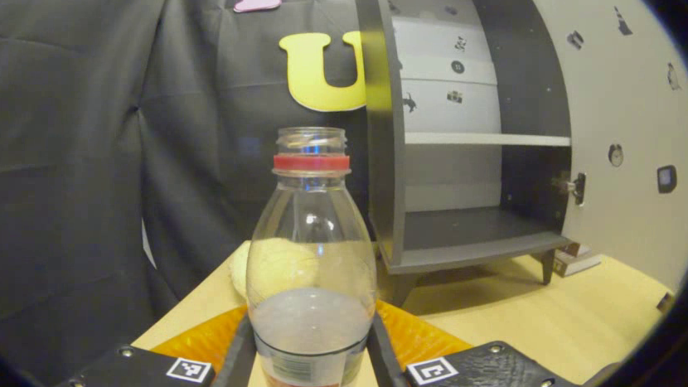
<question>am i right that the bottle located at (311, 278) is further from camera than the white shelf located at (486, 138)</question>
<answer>no</answer>
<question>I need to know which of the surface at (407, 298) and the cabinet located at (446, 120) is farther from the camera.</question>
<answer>the cabinet located at (446, 120)</answer>
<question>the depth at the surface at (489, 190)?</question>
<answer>27.7 inches</answer>
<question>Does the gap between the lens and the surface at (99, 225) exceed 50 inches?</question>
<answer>no</answer>
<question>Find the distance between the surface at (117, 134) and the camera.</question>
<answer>25.4 inches</answer>
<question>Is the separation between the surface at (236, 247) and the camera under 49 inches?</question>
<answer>yes</answer>
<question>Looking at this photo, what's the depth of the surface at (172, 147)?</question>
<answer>30.6 inches</answer>
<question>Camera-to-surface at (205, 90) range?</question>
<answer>30.1 inches</answer>
